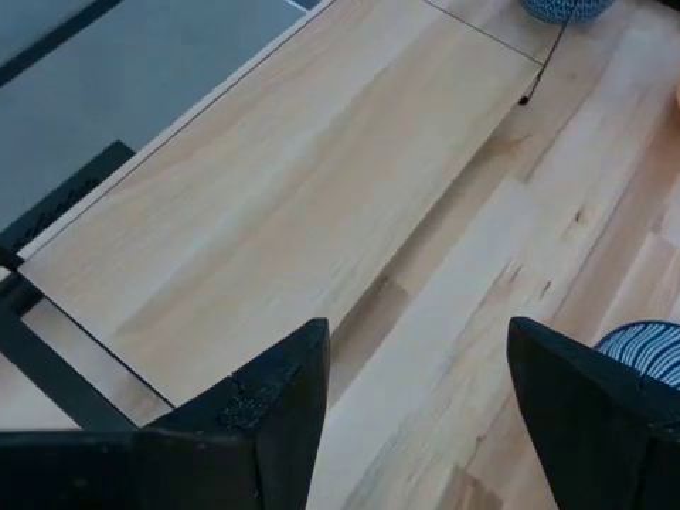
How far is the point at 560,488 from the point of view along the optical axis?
0.08 m

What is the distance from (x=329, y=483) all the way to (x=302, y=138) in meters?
0.26

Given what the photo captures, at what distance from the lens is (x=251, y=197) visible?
35.6 cm

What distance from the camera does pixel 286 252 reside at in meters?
0.34

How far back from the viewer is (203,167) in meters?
0.37

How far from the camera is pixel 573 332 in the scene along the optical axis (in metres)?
0.35

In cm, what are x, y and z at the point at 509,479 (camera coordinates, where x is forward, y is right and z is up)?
(30.5, 11.7, -15.5)

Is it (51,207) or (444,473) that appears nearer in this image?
(444,473)

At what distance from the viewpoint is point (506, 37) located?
0.49 metres

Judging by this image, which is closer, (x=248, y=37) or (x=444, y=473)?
(x=444, y=473)

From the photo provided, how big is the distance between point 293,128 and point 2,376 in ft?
0.92

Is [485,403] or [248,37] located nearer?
[485,403]

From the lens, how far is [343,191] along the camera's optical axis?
0.36 m

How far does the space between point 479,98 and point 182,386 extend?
33.1 cm

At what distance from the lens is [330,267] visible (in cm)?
33.2

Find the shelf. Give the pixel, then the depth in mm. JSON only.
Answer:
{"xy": [275, 199], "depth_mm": 355}

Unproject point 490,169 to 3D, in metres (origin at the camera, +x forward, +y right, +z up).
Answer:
(0.418, 0.141, 0.080)

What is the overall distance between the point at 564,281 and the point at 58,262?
1.261 feet
